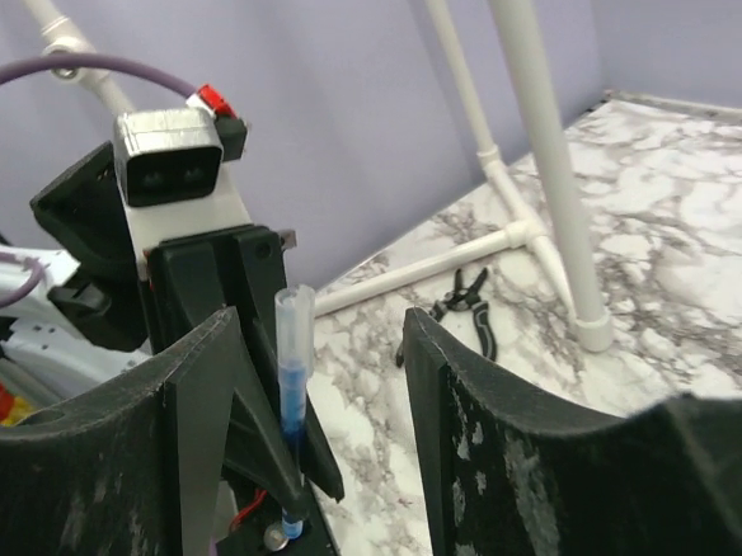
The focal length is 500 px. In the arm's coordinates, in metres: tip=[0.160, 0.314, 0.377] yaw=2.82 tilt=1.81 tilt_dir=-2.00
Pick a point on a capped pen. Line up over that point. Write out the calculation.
Capped pen: pixel (294, 391)
Spot straight below the gripper: below the image
Offset right in the image ~ -0.030 m
Offset up in the image ~ 0.013 m
Image right, in the arm's axes = (cos(yaw), sin(yaw)) = (cos(2.82), sin(2.82)) = (-0.949, 0.316)
Image up, in the arm's axes = (-sin(yaw), cos(yaw)) = (-0.316, -0.949)
Move = offset right * image right + offset up * image up = -0.030 * (-0.949, 0.316) + 0.013 * (-0.316, -0.949) = (0.024, -0.022) m
New position = tip + move = (0.160, 0.314) + (0.024, -0.022) = (0.184, 0.292) m
Length of the move = sqrt(0.024**2 + (-0.022)**2) = 0.033 m
Lined up to begin with (within 0.02 m)? 0.033 >= 0.02, so no
